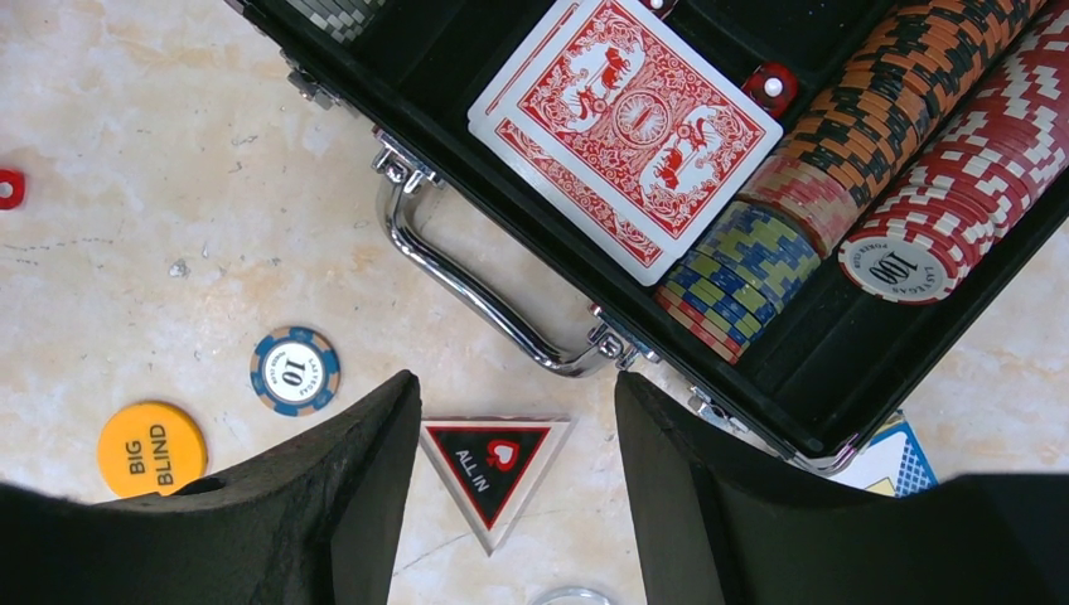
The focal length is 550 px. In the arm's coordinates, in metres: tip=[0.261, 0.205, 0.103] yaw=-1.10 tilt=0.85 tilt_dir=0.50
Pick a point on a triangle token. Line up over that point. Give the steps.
Triangle token: at (492, 454)
Where the gripper would land: (529, 350)
Error right in the picture ≈ -0.016 m
Error up in the picture ≈ -0.047 m
Picture right, in the arm's axes = (cos(yaw), sin(yaw)) = (cos(-1.10), sin(-1.10)) = (0.454, -0.891)
Picture up, in the arm's axes = (-sin(yaw), cos(yaw)) = (0.891, 0.454)
Move = error right · picture right + error up · picture up = -0.016 · (0.454, -0.891) + (-0.047) · (0.891, 0.454) = (-0.049, -0.007) m
New position = tip + move = (0.261, 0.205) + (-0.049, -0.007) = (0.212, 0.198) m
Distance to move = √((-0.049)² + (-0.007)²) = 0.049 m
Lined up already (within 0.02 m)? 0.049 ≥ 0.02, so no
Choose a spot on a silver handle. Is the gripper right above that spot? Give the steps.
Silver handle: at (572, 364)
Where the gripper would land: (529, 350)
Error right in the picture ≈ 0.019 m
Error up in the picture ≈ -0.005 m
Picture right, in the arm's axes = (cos(yaw), sin(yaw)) = (cos(-1.10), sin(-1.10)) = (0.454, -0.891)
Picture up, in the arm's axes = (-sin(yaw), cos(yaw)) = (0.891, 0.454)
Move = error right · picture right + error up · picture up = 0.019 · (0.454, -0.891) + (-0.005) · (0.891, 0.454) = (0.004, -0.019) m
New position = tip + move = (0.261, 0.205) + (0.004, -0.019) = (0.265, 0.186) m
Distance to move = √(0.004² + (-0.019)²) = 0.019 m
Lined up (within 0.02 m)? 0.019 < 0.02, so yes
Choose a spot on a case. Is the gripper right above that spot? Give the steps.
Case: at (818, 383)
Where the gripper would land: (529, 350)
Error right in the picture ≈ 0.120 m
Error up in the picture ≈ -0.012 m
Picture right, in the arm's axes = (cos(yaw), sin(yaw)) = (cos(-1.10), sin(-1.10)) = (0.454, -0.891)
Picture up, in the arm's axes = (-sin(yaw), cos(yaw)) = (0.891, 0.454)
Move = error right · picture right + error up · picture up = 0.120 · (0.454, -0.891) + (-0.012) · (0.891, 0.454) = (0.044, -0.112) m
New position = tip + move = (0.261, 0.205) + (0.044, -0.112) = (0.305, 0.093) m
Distance to move = √(0.044² + (-0.112)²) = 0.120 m
Lined up (within 0.02 m)? 0.120 ≥ 0.02, so no
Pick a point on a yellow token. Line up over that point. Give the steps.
Yellow token: at (150, 448)
Where the gripper would land: (529, 350)
Error right in the picture ≈ -0.171 m
Error up in the picture ≈ -0.048 m
Picture right, in the arm's axes = (cos(yaw), sin(yaw)) = (cos(-1.10), sin(-1.10)) = (0.454, -0.891)
Picture up, in the arm's axes = (-sin(yaw), cos(yaw)) = (0.891, 0.454)
Move = error right · picture right + error up · picture up = -0.171 · (0.454, -0.891) + (-0.048) · (0.891, 0.454) = (-0.120, 0.131) m
New position = tip + move = (0.261, 0.205) + (-0.120, 0.131) = (0.141, 0.336) m
Distance to move = √((-0.120)² + 0.131²) = 0.178 m
Lined up already (within 0.02 m)? 0.178 ≥ 0.02, so no
